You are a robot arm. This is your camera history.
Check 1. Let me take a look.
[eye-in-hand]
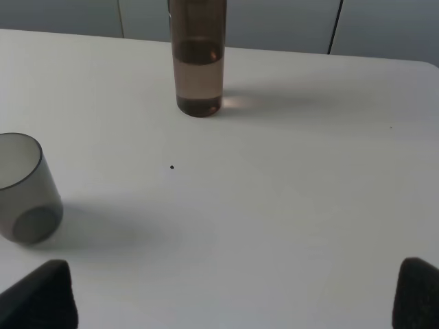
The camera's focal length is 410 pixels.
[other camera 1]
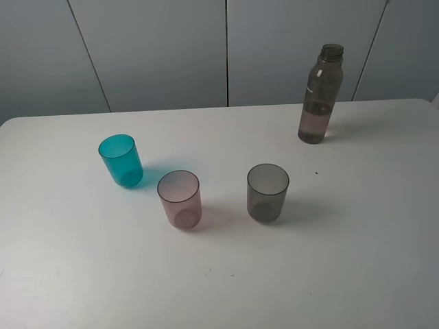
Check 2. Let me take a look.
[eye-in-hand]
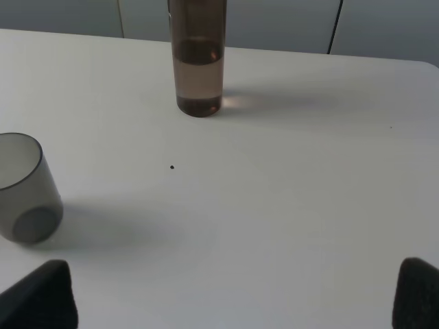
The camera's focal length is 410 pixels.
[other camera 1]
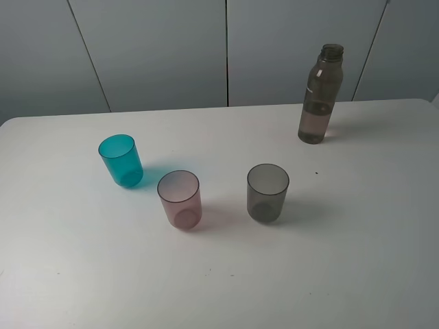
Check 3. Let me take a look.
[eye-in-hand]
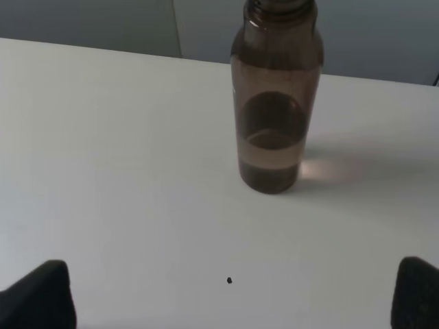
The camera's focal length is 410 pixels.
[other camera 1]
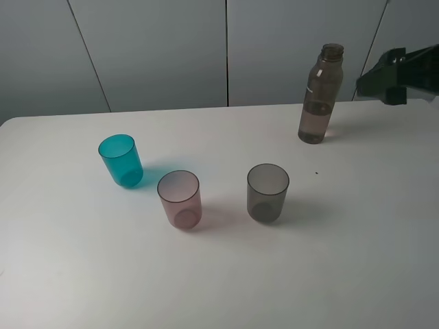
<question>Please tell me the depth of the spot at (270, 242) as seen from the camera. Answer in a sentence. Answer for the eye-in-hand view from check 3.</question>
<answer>The range from the camera to the spot at (270, 242) is 0.383 meters.</answer>
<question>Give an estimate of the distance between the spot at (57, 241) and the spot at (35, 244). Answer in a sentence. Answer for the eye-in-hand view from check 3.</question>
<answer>The direct distance between the spot at (57, 241) and the spot at (35, 244) works out to 0.021 meters.</answer>
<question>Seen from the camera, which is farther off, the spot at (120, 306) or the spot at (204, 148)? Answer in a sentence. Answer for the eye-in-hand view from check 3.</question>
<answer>Comparing the spot at (204, 148) and the spot at (120, 306), the more distant object is the spot at (204, 148).</answer>
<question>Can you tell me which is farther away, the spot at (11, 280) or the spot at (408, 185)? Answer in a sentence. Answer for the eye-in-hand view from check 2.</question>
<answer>Between the spot at (11, 280) and the spot at (408, 185), the one lying at greater depth is the spot at (408, 185).</answer>
